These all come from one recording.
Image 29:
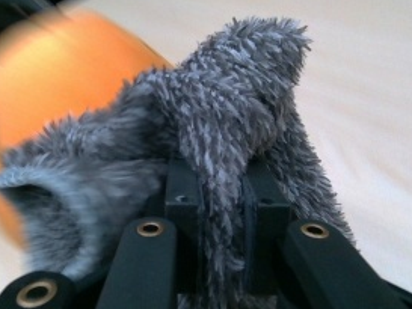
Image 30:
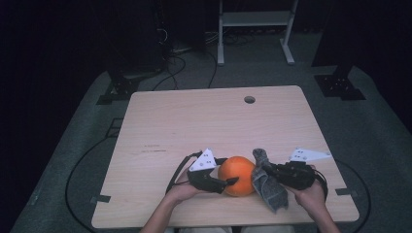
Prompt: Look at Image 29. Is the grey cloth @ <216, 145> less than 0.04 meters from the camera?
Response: no

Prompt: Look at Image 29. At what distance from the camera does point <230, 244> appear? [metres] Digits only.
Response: 0.083

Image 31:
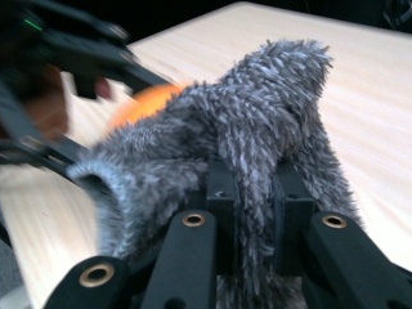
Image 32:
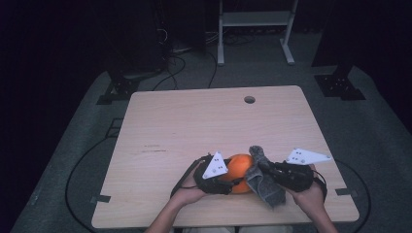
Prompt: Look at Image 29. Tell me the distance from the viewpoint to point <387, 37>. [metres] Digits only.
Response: 0.307

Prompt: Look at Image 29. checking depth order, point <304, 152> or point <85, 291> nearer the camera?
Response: point <85, 291>

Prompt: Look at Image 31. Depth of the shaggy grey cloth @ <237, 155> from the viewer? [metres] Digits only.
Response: 0.083

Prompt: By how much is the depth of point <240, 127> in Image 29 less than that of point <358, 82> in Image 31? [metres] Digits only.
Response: 0.272

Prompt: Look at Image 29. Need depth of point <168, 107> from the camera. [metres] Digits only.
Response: 0.094

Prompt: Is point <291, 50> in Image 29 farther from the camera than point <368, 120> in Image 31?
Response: no

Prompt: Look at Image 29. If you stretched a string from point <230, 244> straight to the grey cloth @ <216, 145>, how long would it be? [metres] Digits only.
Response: 0.026

